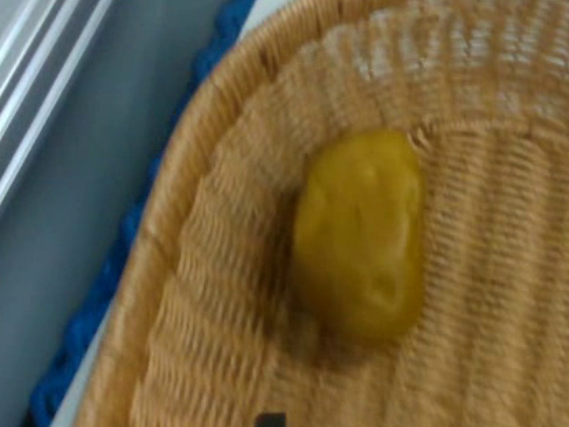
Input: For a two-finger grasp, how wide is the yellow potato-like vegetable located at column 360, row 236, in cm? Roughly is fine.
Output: 5 centimetres
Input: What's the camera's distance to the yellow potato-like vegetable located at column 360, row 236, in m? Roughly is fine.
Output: 0.33 metres
